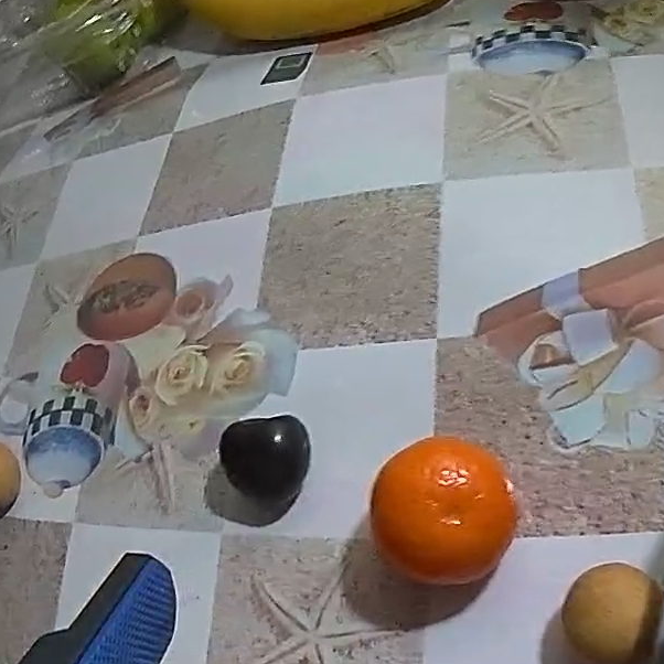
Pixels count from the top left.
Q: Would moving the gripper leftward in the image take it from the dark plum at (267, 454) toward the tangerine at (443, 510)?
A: No
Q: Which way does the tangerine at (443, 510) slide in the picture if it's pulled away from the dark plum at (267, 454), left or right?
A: Right
